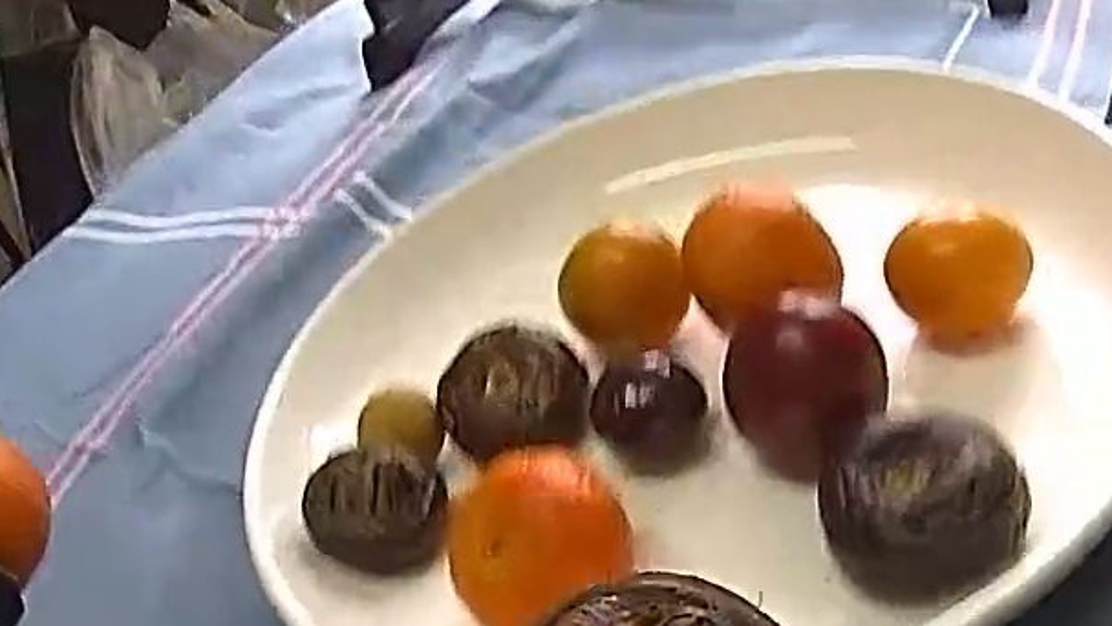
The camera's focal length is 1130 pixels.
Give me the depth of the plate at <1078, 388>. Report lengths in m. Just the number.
0.256
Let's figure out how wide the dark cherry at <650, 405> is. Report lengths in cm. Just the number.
3.2
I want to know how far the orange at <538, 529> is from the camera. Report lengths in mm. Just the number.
240
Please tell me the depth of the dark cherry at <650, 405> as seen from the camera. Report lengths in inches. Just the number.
11.0
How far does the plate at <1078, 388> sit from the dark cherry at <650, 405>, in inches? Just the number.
4.1
